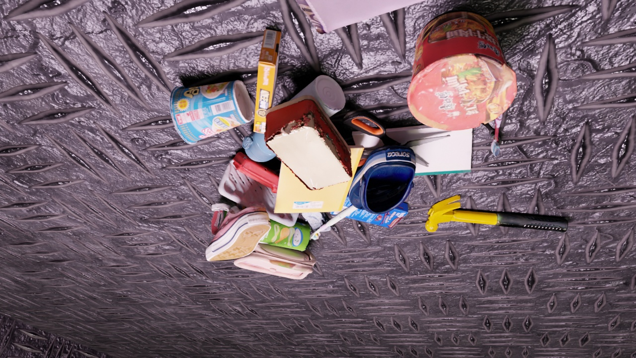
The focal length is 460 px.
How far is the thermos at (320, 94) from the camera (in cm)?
78.6
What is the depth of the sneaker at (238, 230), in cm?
95.6
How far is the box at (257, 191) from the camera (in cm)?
95.0
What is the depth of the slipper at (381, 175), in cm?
85.7
